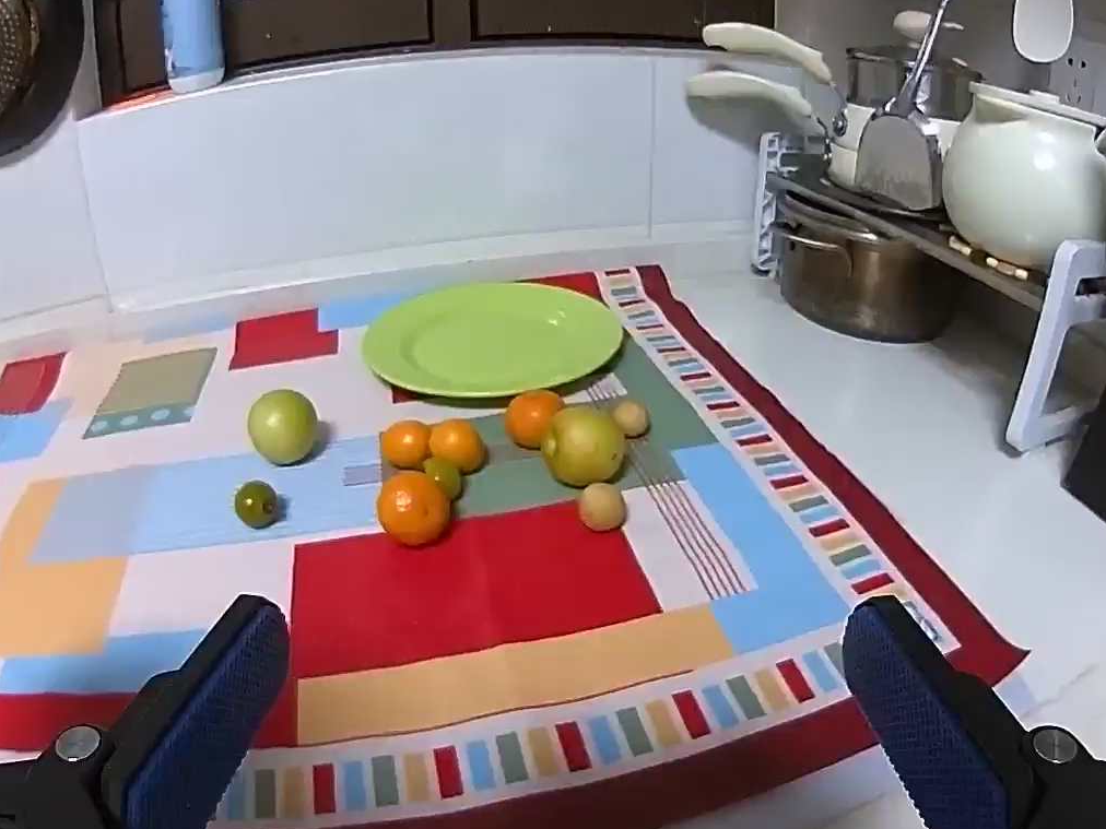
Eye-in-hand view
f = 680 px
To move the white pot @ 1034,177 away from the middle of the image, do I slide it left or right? Right.
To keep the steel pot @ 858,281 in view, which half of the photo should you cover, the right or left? Left.
